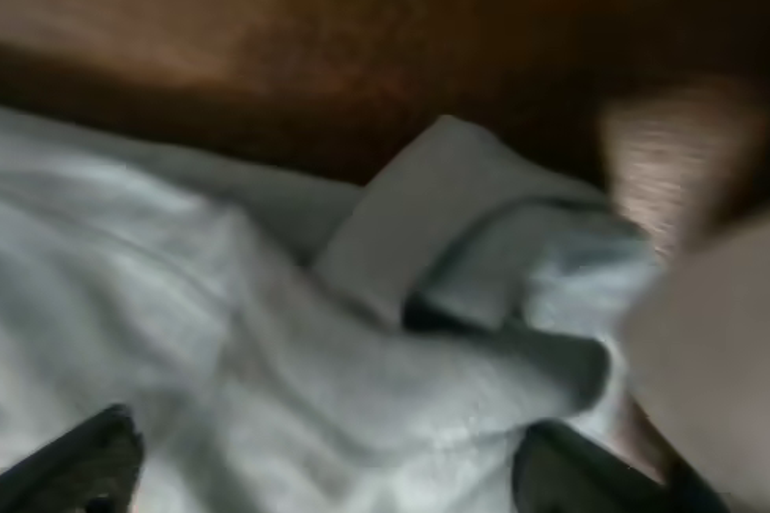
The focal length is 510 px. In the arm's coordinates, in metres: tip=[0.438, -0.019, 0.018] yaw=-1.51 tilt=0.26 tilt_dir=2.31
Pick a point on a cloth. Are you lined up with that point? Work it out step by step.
Cloth: pixel (52, 287)
Where the gripper would land: (332, 391)
Error right in the picture: about -0.074 m
Error up in the picture: about 0.002 m
Picture right, in the arm's axes = (cos(yaw), sin(yaw)) = (cos(-1.51), sin(-1.51)) = (0.061, -0.998)
Picture up, in the arm's axes = (-sin(yaw), cos(yaw)) = (0.998, 0.061)
Move = error right * picture right + error up * picture up = -0.074 * (0.061, -0.998) + 0.002 * (0.998, 0.061) = (-0.003, 0.074) m
Goal = tip + move = (0.438, -0.019) + (-0.003, 0.074) = (0.435, 0.055) m
Distance to move = sqrt((-0.003)^2 + 0.074^2) = 0.074 m
Lined up (within 0.02 m)? 0.074 >= 0.02, so no
